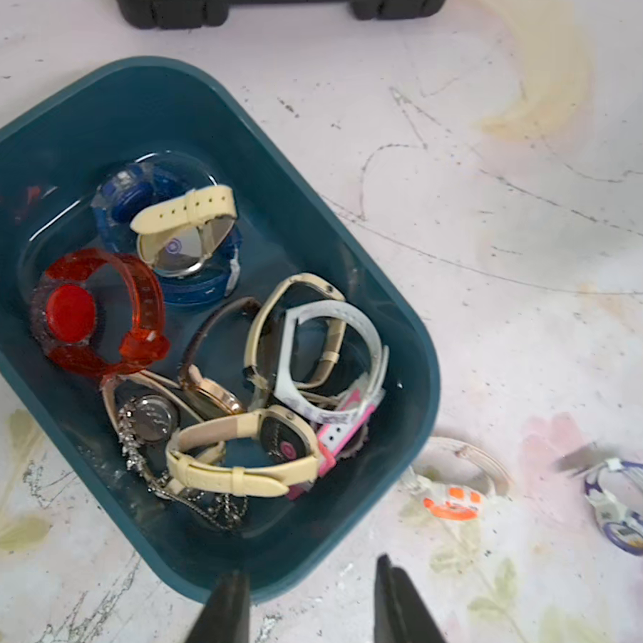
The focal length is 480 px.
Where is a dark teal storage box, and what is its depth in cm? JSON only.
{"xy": [6, 212], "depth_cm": 26.2}
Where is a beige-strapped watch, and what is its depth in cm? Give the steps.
Position in the image: (273, 425)
Edges: (169, 473), (316, 443)
Span in the image = √((316 − 169)² + (473 − 443)²) = 150 px
Physical span ≈ 7.0 cm
Distance = focal length × physical span ÷ span in the image = 480 × 7.0 ÷ 150 = 22.4 cm
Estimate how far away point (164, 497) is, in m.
0.250
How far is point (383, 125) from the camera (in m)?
0.339
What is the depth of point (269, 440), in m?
0.251
